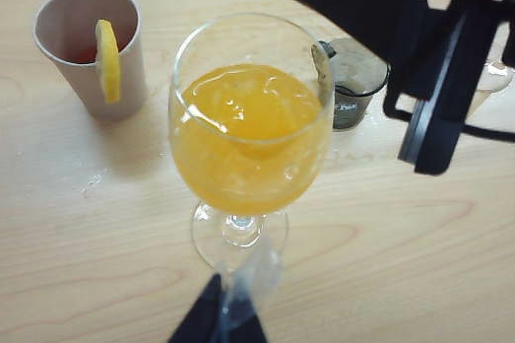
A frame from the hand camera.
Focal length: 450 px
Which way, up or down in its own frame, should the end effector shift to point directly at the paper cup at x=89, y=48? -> Down.
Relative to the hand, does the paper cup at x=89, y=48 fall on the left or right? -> Left.
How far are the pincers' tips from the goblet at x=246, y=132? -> ~98 mm.
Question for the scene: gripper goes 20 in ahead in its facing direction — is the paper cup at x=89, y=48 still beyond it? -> No.
